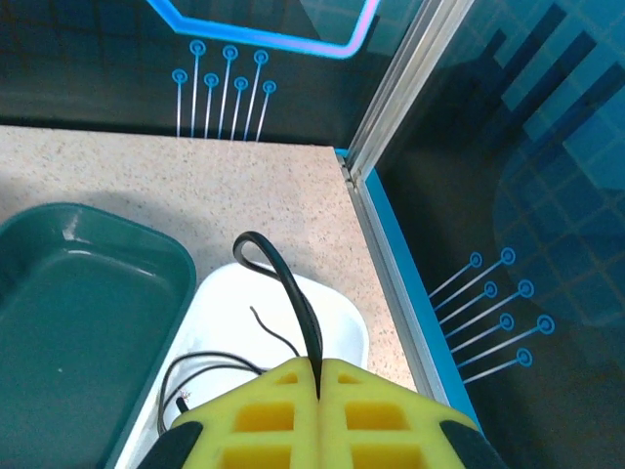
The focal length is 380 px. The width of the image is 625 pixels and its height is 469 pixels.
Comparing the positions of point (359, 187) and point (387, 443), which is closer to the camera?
point (387, 443)

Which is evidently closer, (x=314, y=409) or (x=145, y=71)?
(x=314, y=409)

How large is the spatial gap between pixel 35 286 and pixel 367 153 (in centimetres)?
45.2

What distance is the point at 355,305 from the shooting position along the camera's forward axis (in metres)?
0.450

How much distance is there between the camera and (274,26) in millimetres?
429

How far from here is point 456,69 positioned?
0.438 m

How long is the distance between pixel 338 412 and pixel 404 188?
50.0 centimetres

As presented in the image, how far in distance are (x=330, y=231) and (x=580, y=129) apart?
285 millimetres

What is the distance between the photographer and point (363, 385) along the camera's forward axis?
0.250 ft

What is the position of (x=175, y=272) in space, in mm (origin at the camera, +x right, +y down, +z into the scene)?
(-134, 33, 369)

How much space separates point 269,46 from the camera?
44.7 centimetres

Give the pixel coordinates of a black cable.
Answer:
(288, 283)

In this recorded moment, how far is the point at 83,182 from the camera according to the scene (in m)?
0.431

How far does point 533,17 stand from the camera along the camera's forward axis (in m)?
0.345

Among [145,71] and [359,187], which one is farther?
[359,187]

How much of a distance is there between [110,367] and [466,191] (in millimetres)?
401

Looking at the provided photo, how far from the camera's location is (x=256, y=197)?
0.494 meters

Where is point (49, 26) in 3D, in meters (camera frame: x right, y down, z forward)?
(-0.263, -0.210, 0.377)
